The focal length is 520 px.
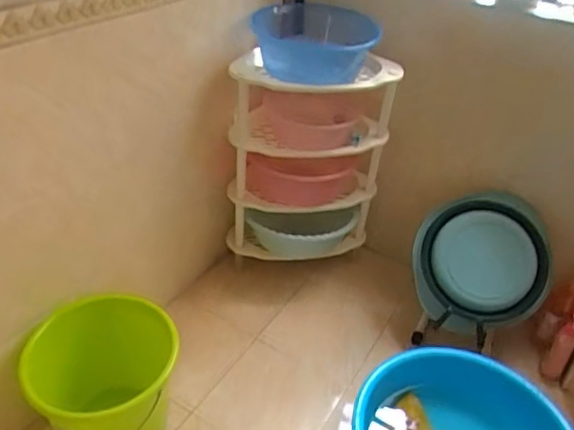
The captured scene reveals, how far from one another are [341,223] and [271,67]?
51.4 centimetres

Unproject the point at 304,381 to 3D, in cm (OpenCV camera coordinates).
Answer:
(5.0, 46.7, 147.0)

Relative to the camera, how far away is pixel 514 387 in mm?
1219

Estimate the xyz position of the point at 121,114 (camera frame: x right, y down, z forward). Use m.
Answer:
(-0.381, -0.232, 1.198)

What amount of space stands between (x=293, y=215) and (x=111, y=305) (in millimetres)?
621

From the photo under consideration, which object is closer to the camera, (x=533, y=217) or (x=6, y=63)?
(x=6, y=63)

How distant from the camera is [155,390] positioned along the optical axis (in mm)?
1075

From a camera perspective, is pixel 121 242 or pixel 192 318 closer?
pixel 121 242

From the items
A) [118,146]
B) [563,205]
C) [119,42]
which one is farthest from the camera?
[563,205]

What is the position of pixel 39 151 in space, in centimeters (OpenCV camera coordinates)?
(-49.7, -12.9, 104.2)

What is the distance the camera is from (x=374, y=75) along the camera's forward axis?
57.04 inches

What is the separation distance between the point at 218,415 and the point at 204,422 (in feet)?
0.126

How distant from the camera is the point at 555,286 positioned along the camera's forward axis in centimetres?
152.5

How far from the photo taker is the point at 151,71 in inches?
47.76

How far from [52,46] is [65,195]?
0.337 metres

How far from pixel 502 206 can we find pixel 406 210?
49.8 cm

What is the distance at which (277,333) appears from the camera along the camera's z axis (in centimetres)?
159.6

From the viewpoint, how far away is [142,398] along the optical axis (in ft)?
3.456

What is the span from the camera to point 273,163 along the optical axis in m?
1.522

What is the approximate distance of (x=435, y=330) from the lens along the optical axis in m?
1.486

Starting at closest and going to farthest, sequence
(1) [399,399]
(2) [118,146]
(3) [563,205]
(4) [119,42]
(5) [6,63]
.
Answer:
(5) [6,63] < (4) [119,42] < (2) [118,146] < (1) [399,399] < (3) [563,205]

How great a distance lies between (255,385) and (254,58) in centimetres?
91.4
